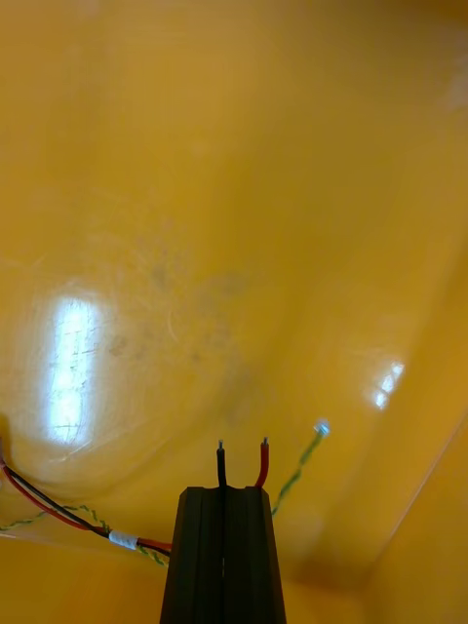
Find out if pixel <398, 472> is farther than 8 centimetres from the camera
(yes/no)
Yes.
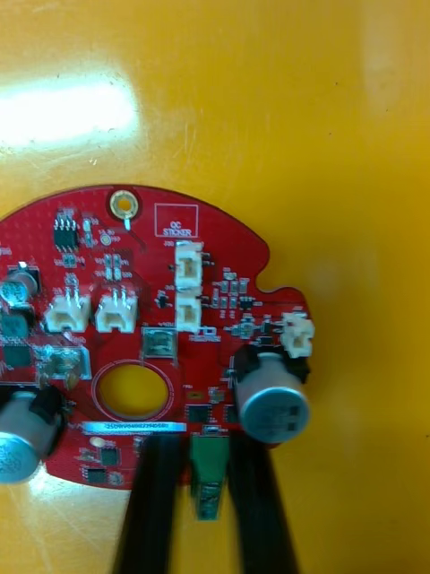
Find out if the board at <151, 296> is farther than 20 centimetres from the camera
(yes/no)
No.
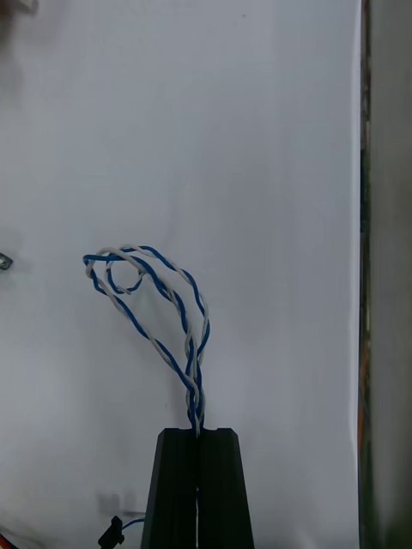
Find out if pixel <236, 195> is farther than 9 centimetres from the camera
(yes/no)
Yes.
